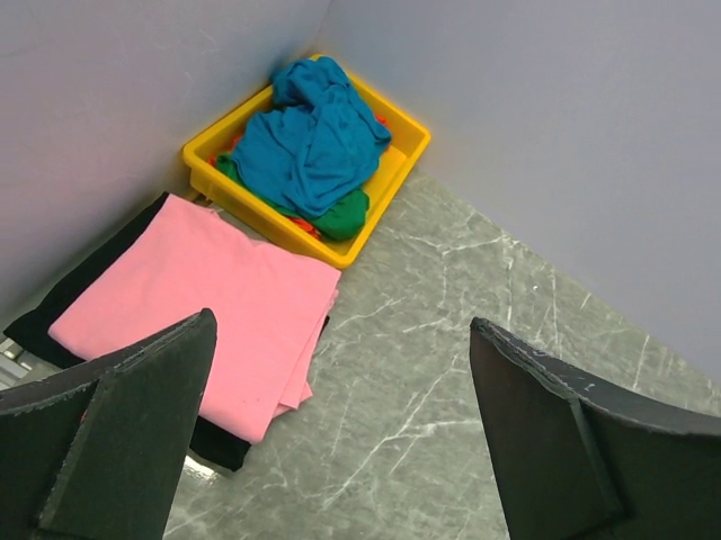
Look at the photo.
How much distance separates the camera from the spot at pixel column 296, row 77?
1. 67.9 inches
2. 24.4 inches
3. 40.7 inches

2. 24.4 inches

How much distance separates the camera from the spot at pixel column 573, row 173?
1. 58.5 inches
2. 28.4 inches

2. 28.4 inches

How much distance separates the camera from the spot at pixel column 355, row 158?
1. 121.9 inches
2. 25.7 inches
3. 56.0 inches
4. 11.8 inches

2. 25.7 inches

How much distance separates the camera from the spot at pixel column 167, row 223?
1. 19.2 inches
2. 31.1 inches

1. 19.2 inches

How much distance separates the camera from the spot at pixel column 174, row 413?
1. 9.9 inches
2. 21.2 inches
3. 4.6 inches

3. 4.6 inches

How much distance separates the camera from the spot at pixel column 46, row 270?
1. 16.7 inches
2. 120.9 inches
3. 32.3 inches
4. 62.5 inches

1. 16.7 inches

